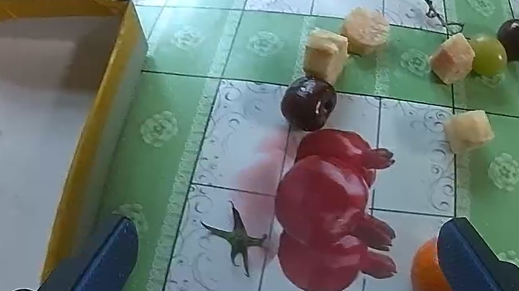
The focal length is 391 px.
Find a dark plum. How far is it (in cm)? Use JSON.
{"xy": [309, 104], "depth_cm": 19.9}
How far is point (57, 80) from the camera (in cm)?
22.9
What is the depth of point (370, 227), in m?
0.188
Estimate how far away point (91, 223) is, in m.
0.180
